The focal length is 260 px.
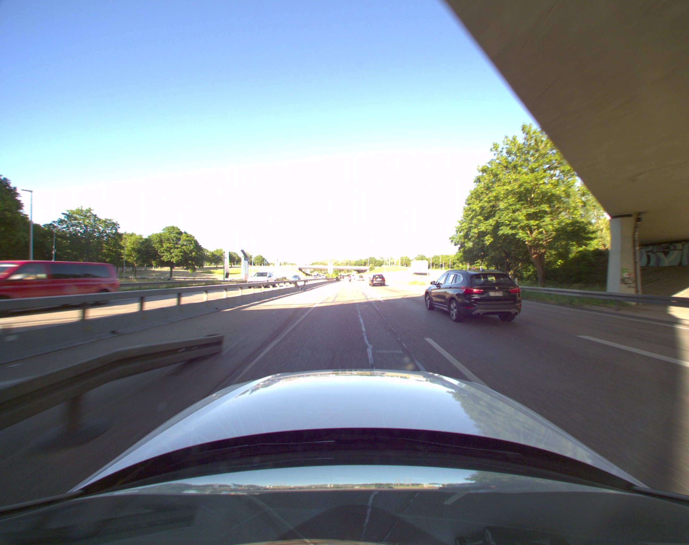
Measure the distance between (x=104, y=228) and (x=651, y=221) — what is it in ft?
264

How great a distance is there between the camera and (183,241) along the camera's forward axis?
221 ft

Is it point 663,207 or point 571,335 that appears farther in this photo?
point 663,207

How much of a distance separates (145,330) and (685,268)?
117ft

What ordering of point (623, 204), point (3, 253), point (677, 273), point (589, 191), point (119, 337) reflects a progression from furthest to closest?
point (3, 253) > point (677, 273) > point (623, 204) > point (589, 191) > point (119, 337)

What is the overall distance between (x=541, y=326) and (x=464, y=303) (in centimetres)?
213

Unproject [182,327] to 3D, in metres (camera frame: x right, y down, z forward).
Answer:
(-4.35, 1.45, 6.72)

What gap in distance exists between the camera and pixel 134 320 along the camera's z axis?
6.29 metres

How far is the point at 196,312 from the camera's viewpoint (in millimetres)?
8589

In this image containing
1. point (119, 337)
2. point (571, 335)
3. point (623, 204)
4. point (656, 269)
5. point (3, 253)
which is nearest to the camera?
point (119, 337)

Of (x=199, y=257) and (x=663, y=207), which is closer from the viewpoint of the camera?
(x=663, y=207)

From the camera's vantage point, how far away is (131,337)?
5546 millimetres

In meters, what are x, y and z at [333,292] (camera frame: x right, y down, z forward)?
(-1.34, 1.80, 21.52)

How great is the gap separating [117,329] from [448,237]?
153 feet

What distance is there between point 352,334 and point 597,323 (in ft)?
23.9

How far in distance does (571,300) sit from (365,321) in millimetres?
11066

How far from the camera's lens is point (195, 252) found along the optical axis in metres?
68.9

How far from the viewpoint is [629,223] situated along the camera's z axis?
13.8 meters

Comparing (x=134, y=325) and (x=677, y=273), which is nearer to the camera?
(x=134, y=325)

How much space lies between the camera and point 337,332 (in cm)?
674

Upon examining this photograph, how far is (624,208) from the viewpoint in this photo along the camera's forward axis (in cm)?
1292

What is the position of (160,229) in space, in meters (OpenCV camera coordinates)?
(-48.36, -10.39, 66.06)

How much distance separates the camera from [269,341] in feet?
19.4
